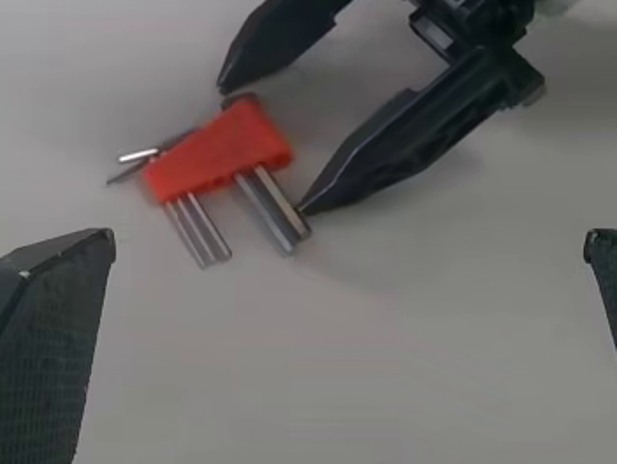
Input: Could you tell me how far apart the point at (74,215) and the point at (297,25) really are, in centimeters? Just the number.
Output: 10.3
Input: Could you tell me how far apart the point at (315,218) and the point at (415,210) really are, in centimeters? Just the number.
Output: 3.3
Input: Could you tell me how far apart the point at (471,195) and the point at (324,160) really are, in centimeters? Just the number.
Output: 5.1
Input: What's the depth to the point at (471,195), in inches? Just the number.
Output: 9.1
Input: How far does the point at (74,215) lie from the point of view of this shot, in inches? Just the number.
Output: 9.0
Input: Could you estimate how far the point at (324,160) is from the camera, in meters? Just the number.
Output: 0.241
